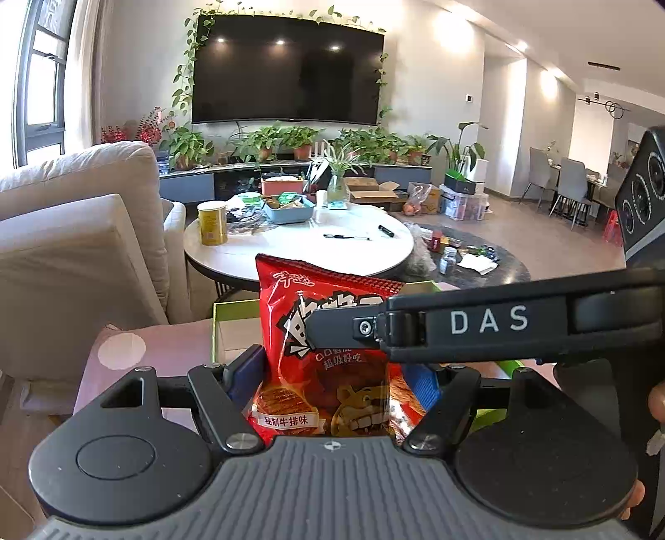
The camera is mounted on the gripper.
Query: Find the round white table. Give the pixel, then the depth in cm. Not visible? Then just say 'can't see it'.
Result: <299, 245>, 85.8 centimetres
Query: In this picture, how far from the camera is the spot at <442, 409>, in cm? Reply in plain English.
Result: I'd say 7.1 centimetres.
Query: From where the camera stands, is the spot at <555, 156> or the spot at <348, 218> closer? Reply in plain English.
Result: Pretty sure it's the spot at <348, 218>.
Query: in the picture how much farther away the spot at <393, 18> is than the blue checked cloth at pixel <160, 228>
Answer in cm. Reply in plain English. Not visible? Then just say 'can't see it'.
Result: can't see it
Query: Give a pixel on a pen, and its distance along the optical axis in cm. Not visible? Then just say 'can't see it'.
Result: <345, 237>, 92.4 centimetres
